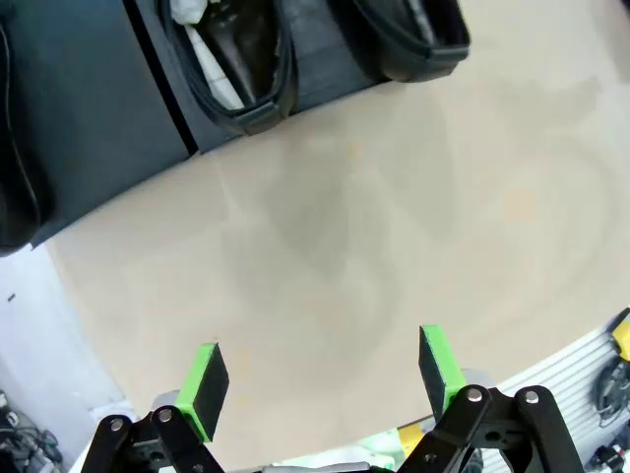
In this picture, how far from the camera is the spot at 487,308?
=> 0.381m
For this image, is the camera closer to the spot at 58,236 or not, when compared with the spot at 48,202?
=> no
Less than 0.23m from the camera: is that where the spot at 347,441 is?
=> no
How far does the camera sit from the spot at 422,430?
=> 0.528m
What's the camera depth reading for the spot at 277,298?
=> 0.375m
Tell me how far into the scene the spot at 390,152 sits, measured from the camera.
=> 0.342m
